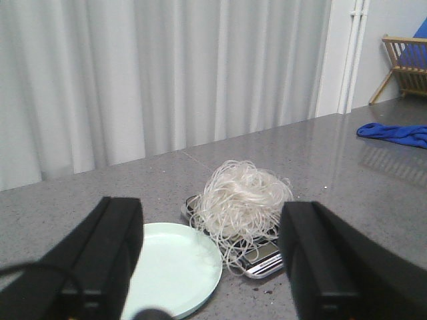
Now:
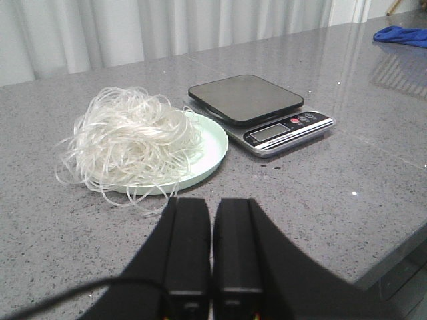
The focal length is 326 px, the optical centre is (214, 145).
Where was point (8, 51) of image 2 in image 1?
[20, 157]
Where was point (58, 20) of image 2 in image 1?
[69, 128]
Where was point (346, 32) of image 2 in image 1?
[332, 125]
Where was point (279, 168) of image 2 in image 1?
[270, 292]
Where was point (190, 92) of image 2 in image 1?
[186, 201]
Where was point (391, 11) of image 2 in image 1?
[374, 100]
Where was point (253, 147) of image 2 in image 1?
[246, 270]
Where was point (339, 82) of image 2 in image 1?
[325, 186]
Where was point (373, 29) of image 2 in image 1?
[357, 122]
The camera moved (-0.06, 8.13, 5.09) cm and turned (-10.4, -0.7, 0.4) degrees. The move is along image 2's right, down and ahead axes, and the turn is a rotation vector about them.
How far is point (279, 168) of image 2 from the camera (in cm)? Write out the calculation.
In image 1: (270, 292)
Lens distortion: small
Without the rotation = (270, 292) rotated by (10.4, 0.7, -0.4) degrees = (271, 225)
Parallax in y = 225 − 168 = 57 px
Pixels from centre = 225 − 145 = 80 px
Depth = (focal length × move down − pixels from centre × move ahead) / parallax = (326 × 8.13 − 80 × 5.09) / 57 = (2650.38 − 407.2) / 57 = 2243.18 / 57 = 39.4 cm
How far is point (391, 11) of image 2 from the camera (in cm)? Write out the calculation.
In image 1: (374, 100)
Lens distortion: small
Without the rotation = (374, 100) rotated by (10.4, 0.7, -0.4) degrees = (386, 36)
Parallax in y = 36 − 11 = 25 px
Pixels from centre = 36 − 145 = -109 px
Depth = (focal length × move down − pixels from centre × move ahead) / parallax = (326 × 8.13 − (-109) × 5.09) / 25 = (2650.38 − (-554.81)) / 25 = 3205.19 / 25 = 128.2 cm
